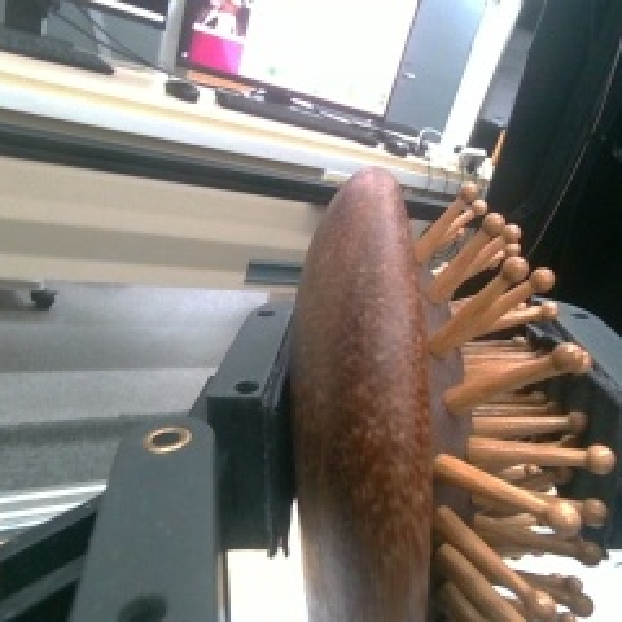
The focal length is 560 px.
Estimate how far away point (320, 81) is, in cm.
158.8
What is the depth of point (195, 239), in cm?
133.2
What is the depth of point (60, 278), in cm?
124.3
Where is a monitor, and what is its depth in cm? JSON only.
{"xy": [312, 50], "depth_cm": 153.9}
